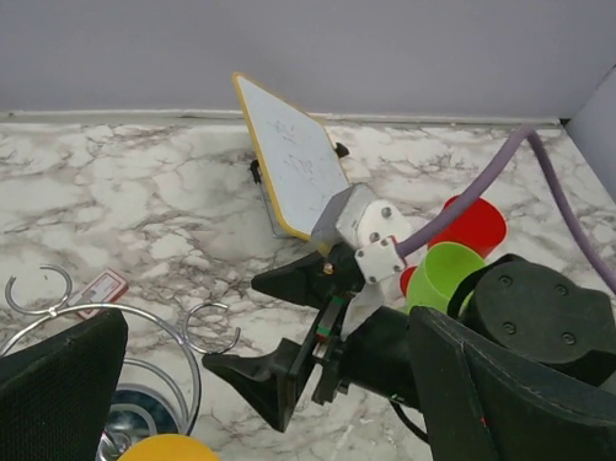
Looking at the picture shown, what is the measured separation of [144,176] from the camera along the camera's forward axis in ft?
2.43

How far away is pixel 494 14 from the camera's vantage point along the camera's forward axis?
2.732 ft

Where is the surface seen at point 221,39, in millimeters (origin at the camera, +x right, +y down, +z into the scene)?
(-134, -294, 757)

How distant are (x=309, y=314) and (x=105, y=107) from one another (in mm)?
493

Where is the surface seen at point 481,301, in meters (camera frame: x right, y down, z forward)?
(0.083, 0.035, 0.234)

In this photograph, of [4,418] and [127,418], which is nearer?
[4,418]

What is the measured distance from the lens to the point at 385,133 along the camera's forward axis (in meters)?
0.93

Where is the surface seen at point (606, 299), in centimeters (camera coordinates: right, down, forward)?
(14.6, 3.4, 23.7)

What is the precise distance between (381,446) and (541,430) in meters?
0.56

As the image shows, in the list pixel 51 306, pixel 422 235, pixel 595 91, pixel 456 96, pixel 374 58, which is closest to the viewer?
pixel 422 235

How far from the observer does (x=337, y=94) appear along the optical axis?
2.945ft

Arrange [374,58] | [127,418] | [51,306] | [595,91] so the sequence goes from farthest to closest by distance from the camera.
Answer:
[595,91] > [374,58] > [51,306] > [127,418]

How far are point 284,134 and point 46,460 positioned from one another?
2.130 ft

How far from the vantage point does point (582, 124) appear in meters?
1.08

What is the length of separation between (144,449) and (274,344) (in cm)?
34.5

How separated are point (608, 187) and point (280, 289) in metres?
0.90

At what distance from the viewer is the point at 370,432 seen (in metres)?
0.58

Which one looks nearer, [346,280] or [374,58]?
[346,280]

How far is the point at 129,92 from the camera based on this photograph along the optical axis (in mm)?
795

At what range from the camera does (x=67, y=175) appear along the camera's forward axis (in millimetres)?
710

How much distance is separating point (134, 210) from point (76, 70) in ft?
0.81

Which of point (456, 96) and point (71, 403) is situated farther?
point (456, 96)

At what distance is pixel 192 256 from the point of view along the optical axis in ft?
2.21
